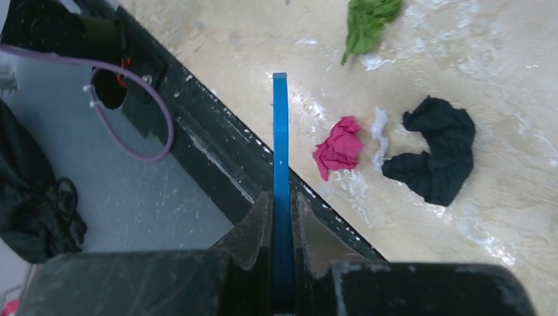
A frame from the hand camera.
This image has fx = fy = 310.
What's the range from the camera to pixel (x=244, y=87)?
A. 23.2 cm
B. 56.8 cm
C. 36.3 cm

C. 36.3 cm

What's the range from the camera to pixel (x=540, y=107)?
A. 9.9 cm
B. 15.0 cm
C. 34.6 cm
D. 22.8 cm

D. 22.8 cm

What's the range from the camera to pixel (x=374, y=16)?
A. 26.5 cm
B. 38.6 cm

A. 26.5 cm

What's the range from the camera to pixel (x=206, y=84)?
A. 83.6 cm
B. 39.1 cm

B. 39.1 cm

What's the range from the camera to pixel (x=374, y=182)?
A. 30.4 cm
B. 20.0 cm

A. 30.4 cm

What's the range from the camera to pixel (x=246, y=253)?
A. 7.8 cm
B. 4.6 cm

A. 7.8 cm

